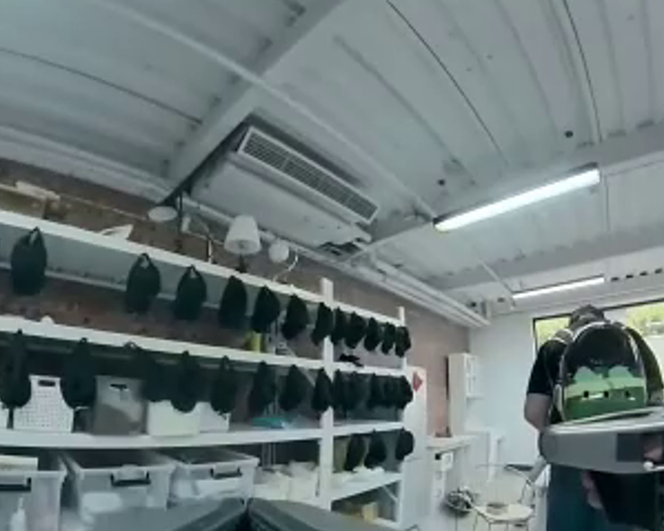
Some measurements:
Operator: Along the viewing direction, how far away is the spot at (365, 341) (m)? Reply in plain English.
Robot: Close to 2.42m.
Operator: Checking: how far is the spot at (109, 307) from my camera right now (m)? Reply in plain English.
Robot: It's 1.68m away.
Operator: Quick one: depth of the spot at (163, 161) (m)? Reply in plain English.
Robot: About 2.29m from the camera.
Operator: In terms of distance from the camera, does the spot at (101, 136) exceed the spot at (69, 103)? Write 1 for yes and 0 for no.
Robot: 1
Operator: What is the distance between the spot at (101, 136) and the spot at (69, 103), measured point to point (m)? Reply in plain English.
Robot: ~0.34m
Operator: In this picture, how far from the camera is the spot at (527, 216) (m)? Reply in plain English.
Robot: About 3.24m.
